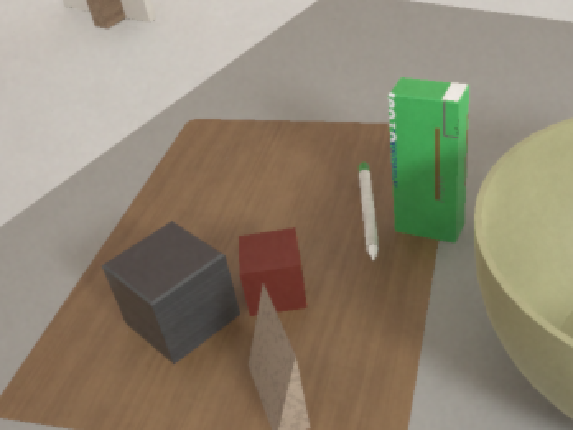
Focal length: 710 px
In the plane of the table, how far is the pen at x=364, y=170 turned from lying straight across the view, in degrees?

89°

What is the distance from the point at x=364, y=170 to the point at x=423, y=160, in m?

0.08 metres

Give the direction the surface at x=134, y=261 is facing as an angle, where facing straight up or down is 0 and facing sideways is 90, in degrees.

0°

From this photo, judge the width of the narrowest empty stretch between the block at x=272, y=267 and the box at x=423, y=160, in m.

0.06 metres

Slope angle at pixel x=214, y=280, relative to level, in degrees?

90°

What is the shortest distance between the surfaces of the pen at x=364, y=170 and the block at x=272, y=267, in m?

0.04 metres

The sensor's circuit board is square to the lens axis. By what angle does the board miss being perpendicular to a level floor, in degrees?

37°

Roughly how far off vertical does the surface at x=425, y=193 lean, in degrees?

0°

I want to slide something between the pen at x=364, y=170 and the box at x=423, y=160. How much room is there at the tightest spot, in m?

0.01 metres

